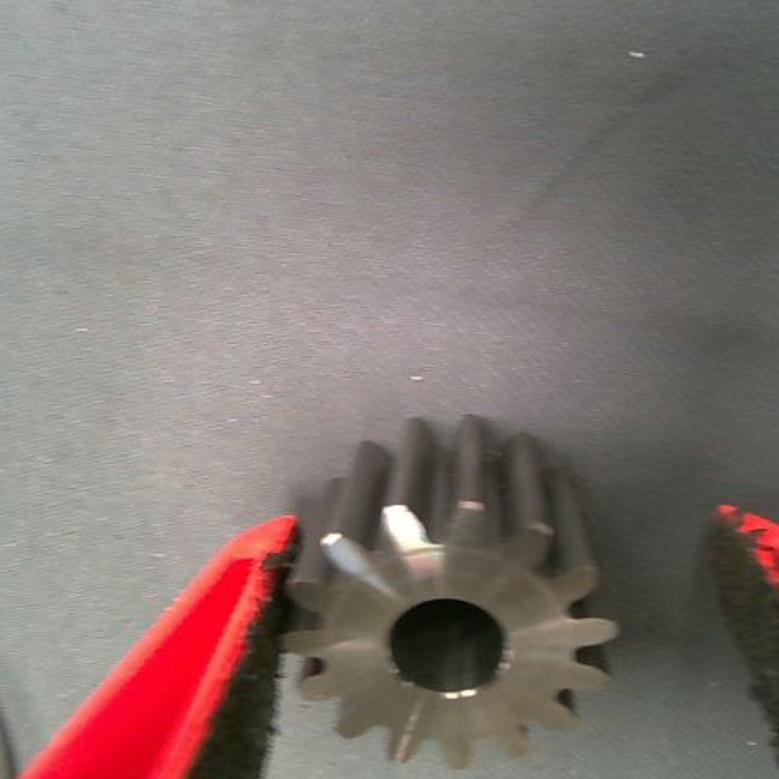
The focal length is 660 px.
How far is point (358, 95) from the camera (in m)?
0.085
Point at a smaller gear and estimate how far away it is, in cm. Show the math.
Pixel: (449, 639)
Edges: (397, 458), (481, 738)
Span in the image = sqrt((481 - 397)^2 + (738 - 458)^2) = 292 px
Actual span ≈ 3.8 cm
Distance = focal length * actual span / span in the image = 660 * 3.8 / 292 = 8.6 cm
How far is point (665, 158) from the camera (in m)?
0.087
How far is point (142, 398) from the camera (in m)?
0.098
